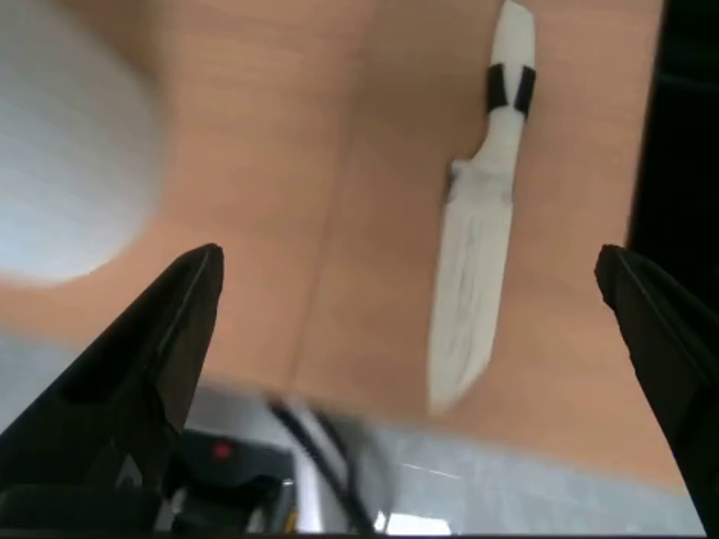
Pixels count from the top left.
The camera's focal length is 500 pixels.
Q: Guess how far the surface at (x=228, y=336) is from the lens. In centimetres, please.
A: 32.4 centimetres
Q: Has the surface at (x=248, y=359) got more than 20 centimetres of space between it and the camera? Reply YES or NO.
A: YES
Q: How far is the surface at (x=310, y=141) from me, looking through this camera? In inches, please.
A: 13.5 inches
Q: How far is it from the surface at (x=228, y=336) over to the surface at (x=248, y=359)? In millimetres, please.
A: 20 millimetres
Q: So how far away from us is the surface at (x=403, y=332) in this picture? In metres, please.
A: 0.316 metres
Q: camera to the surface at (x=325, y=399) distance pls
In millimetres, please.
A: 313 millimetres
